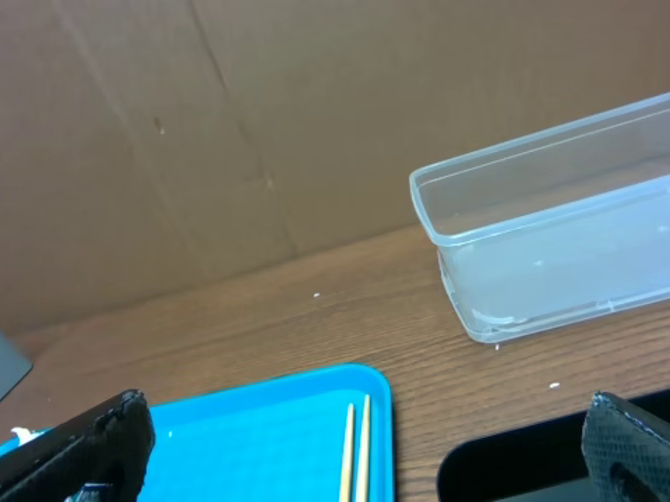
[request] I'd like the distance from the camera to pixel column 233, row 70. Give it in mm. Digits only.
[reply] 558
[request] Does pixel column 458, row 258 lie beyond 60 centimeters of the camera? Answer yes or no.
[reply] no
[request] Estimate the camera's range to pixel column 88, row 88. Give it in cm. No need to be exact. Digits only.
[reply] 58
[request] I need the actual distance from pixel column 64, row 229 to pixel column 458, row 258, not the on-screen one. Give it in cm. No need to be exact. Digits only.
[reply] 59
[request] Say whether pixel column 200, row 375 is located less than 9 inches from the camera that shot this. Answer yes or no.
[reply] no
